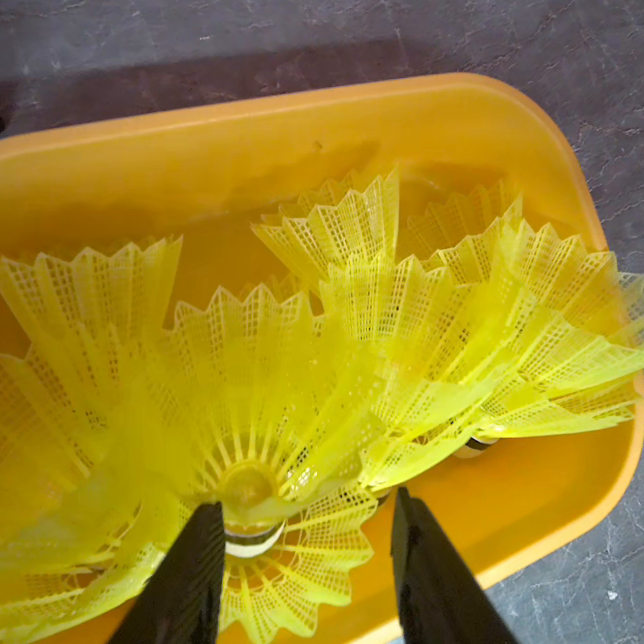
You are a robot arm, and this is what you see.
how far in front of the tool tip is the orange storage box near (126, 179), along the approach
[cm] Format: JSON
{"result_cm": 9.0}

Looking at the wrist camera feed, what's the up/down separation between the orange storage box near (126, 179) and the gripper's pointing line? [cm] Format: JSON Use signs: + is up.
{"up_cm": 4.4}

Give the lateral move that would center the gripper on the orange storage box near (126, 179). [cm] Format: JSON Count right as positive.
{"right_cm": -6.3}

